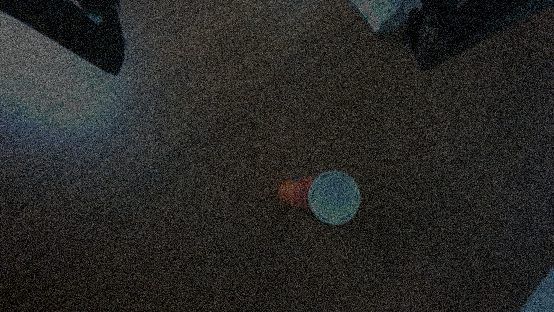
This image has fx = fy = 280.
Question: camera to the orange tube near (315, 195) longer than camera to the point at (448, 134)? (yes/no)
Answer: no

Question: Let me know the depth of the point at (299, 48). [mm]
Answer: 337 mm

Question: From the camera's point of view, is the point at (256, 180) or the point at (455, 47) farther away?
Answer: the point at (256, 180)

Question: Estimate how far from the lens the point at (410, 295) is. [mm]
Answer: 327 mm

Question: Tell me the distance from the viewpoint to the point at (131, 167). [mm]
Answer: 290 mm

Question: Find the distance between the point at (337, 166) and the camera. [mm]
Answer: 329 mm

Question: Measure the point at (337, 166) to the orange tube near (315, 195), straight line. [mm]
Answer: 156 mm

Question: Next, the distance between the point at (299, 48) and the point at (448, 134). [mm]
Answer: 221 mm

